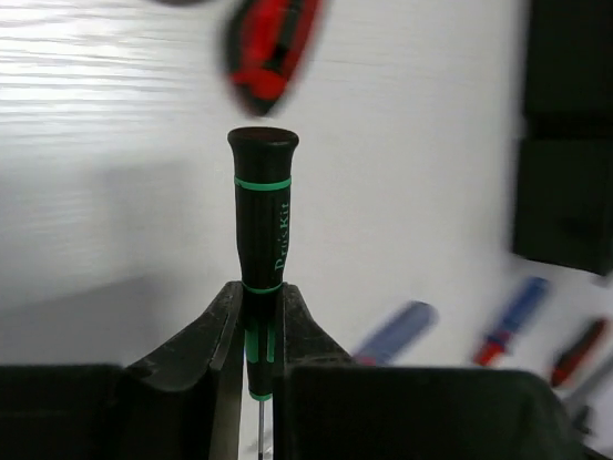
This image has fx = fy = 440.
Operator: Give the depth of the spot at (374, 175) relative to the camera.
Robot: 27.2 centimeters
Operator: How much further from the lens than the thin green-handled screwdriver seen at (263, 213) is the spot at (106, 47)?
Robot: 4.4 centimeters
Operator: I'd like the distance from the camera to the spot at (388, 169).
Robot: 28.0 centimeters
Operator: Give me the range from the camera to the spot at (479, 253).
Robot: 37.0 centimeters
